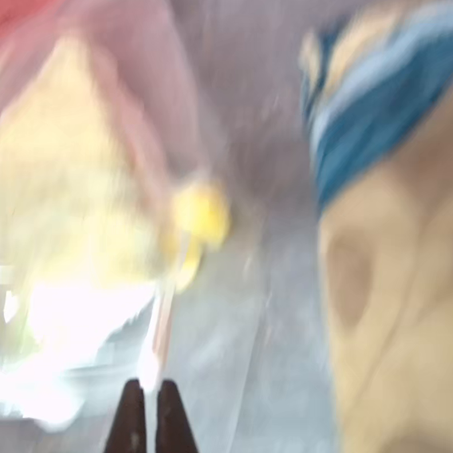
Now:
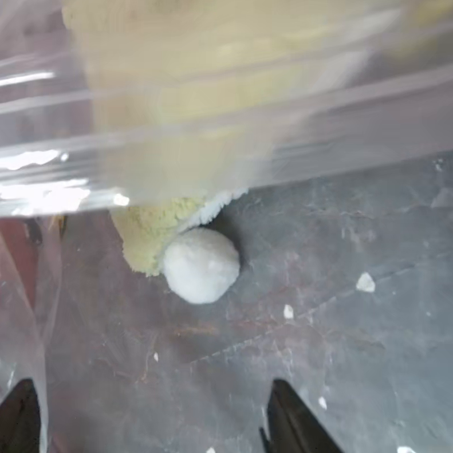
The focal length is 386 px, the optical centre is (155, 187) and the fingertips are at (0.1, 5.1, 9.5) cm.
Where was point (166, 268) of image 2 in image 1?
[42, 417]
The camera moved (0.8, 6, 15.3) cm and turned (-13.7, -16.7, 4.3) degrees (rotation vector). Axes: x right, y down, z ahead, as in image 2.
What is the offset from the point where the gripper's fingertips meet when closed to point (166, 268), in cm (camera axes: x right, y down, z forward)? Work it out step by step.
In image 1: (42, 417)
Lens distortion: small, but non-square pixels can throw off triangulation
Depth ≈ 25.7 cm
Right of the camera ≈ 0.7 cm
Down from the camera ≈ 5.0 cm
Offset = (right, down, depth) − fingertips = (0.7, 5.0, 25.7) − (0.1, 5.1, 9.5) = (0.6, -0.1, 16.2) cm
Between the fingers? no
